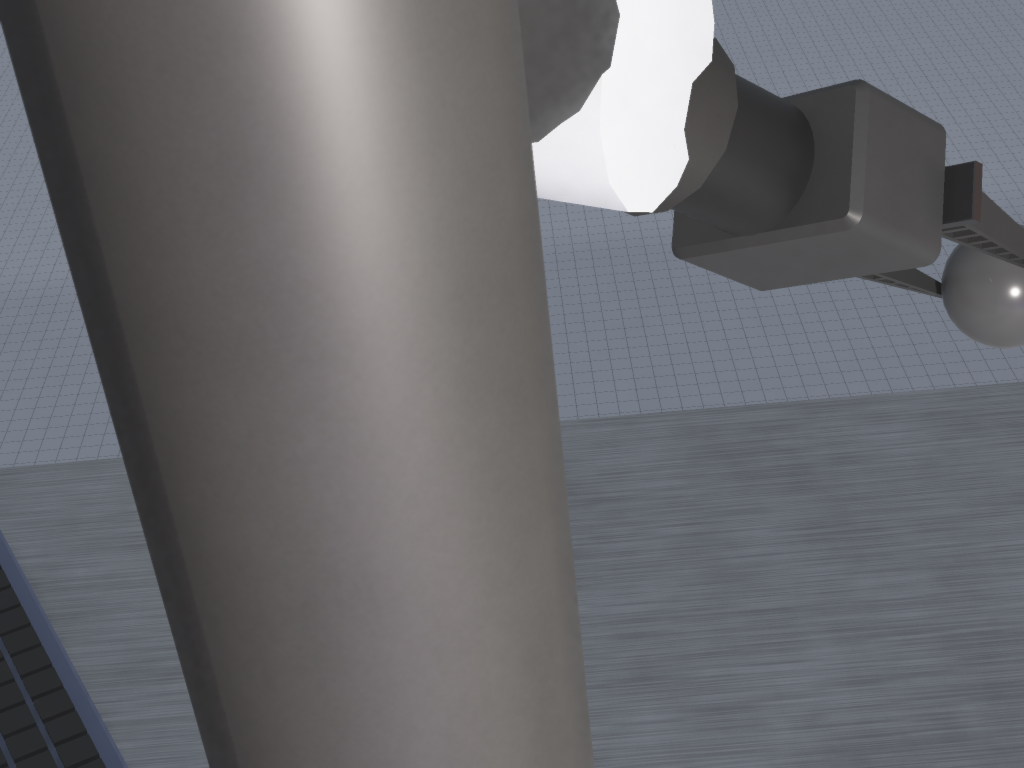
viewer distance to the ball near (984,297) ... 75.4 cm.
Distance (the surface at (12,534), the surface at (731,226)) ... 51.6 cm.
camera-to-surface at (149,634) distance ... 88.7 cm.
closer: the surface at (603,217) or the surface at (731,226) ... The surface at (731,226).
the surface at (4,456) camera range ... 220.5 cm.
